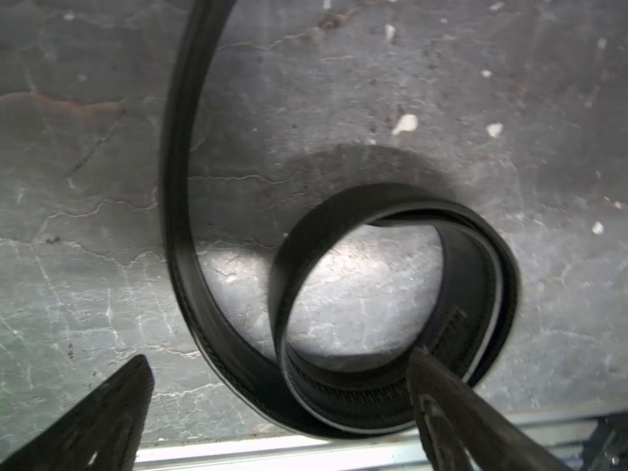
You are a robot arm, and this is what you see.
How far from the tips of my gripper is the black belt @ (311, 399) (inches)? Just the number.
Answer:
2.3
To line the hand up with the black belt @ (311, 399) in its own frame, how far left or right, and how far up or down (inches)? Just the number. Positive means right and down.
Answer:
0.6, 2.0
